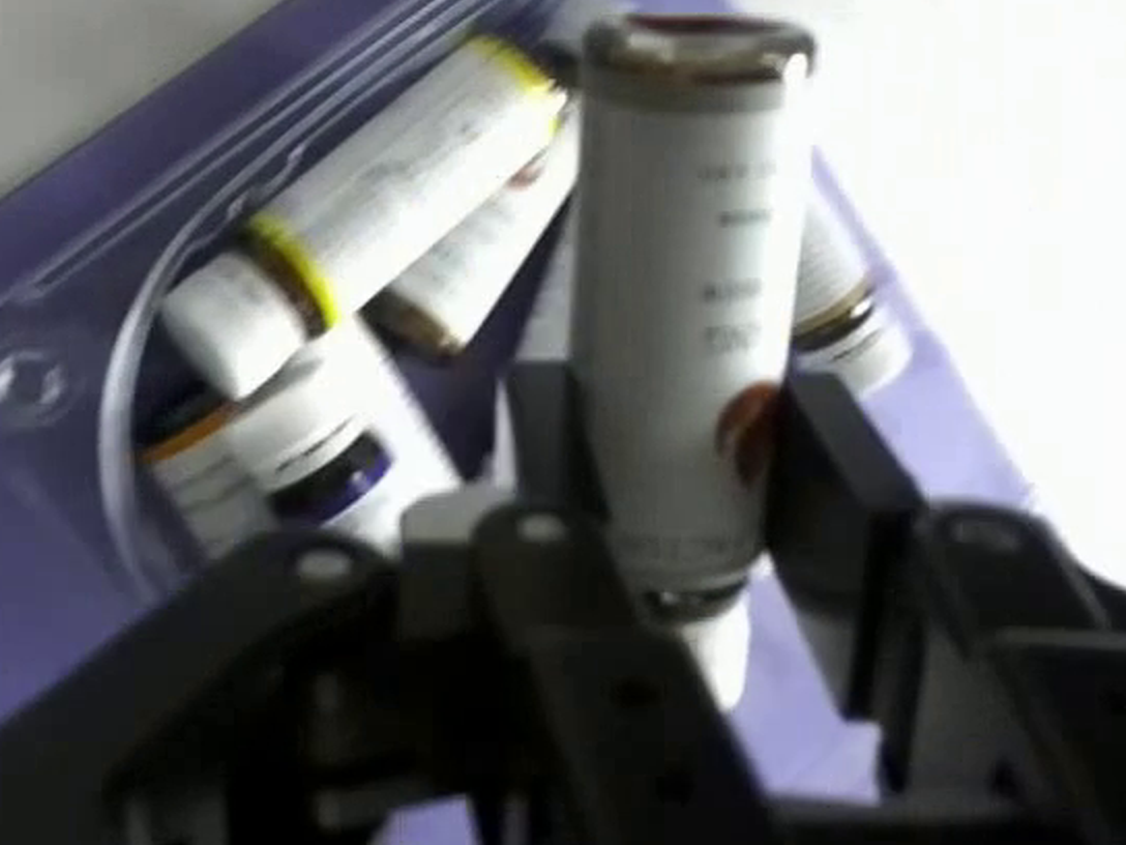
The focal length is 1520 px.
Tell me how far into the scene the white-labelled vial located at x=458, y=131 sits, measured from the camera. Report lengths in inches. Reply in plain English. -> The z-distance from the camera to the white-labelled vial located at x=458, y=131 is 10.3 in.
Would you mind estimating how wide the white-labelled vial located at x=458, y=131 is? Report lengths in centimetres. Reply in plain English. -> The white-labelled vial located at x=458, y=131 is approximately 2.3 cm in width.
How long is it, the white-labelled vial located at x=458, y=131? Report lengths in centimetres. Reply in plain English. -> The longest visible dimension of the white-labelled vial located at x=458, y=131 is 7.9 cm.
